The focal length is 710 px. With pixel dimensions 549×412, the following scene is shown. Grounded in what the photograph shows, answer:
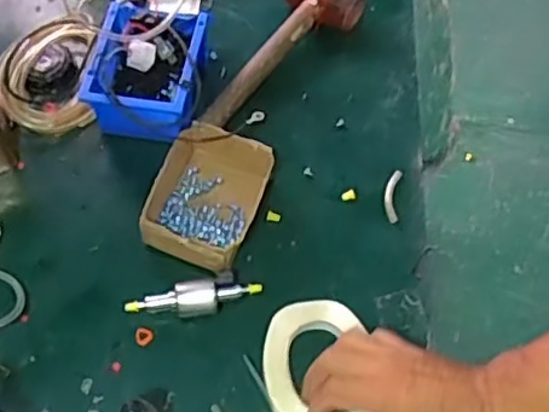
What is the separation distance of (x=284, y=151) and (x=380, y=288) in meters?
0.180

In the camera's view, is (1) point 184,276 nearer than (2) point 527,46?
Yes

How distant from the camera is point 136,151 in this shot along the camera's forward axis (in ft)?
2.590

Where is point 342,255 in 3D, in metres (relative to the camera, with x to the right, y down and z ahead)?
(0.070, 0.051, 0.743)

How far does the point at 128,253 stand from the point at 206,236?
0.270ft

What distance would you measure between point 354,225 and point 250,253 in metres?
0.115

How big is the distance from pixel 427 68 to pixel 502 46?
9.98 inches

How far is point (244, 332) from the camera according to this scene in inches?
27.32

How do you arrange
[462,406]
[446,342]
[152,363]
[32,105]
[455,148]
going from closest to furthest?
1. [462,406]
2. [152,363]
3. [32,105]
4. [446,342]
5. [455,148]

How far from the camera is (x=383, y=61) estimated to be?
0.871 metres

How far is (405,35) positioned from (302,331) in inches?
16.68

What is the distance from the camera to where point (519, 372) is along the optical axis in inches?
20.30

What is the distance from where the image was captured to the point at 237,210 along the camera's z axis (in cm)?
75.0

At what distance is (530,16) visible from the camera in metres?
1.983

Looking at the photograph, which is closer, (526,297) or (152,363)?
(152,363)

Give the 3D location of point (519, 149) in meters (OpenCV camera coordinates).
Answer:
(0.580, -0.136, 1.748)

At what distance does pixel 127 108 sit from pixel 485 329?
1005 millimetres

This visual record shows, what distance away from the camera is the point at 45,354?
0.670m

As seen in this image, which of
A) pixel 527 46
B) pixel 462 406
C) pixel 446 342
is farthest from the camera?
pixel 527 46

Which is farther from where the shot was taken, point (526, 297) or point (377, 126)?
point (526, 297)

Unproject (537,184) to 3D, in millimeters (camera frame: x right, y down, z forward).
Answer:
(604, -51, 1699)

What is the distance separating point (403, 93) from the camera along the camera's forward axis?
0.848m

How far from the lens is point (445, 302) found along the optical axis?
1.506 metres
